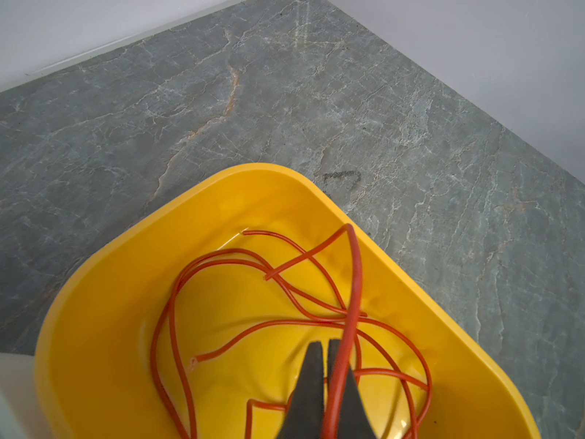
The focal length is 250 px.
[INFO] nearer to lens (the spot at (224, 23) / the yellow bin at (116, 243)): the yellow bin at (116, 243)
